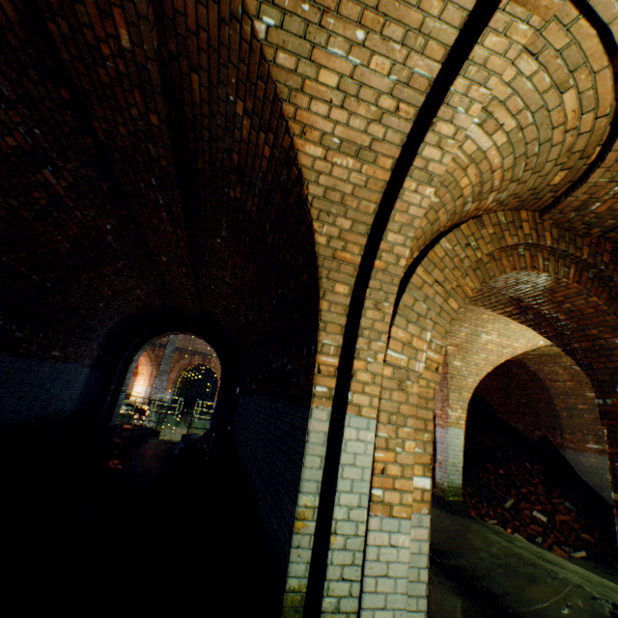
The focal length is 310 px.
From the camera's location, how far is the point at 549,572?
480cm

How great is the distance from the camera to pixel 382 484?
2.37 metres

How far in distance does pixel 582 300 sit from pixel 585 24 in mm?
3108

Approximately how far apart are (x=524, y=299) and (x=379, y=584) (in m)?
3.94

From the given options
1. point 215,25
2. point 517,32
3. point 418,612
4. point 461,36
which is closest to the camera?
point 517,32

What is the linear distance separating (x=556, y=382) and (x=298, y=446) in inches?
419

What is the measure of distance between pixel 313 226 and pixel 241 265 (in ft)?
9.59

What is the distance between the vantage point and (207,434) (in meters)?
11.3

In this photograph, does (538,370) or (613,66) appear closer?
(613,66)

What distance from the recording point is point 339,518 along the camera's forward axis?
7.41 ft

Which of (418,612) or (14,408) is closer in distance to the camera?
(418,612)

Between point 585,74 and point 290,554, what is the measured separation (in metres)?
4.10

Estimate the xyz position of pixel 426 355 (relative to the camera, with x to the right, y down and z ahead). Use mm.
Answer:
(1098, 438, 2891)

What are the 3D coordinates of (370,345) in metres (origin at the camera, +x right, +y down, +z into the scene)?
(0.52, 0.31, 2.60)

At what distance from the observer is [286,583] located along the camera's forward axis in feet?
7.41

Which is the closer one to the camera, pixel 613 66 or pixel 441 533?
pixel 613 66

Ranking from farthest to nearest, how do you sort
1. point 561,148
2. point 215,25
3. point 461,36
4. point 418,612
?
point 561,148, point 418,612, point 215,25, point 461,36

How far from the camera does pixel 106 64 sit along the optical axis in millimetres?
2617

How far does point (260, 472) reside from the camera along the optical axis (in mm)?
4090

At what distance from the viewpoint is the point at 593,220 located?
345cm

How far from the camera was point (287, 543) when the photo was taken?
7.99 ft

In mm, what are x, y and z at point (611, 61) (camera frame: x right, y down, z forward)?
(2078, -1700, 2121)

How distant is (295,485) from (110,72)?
387 centimetres
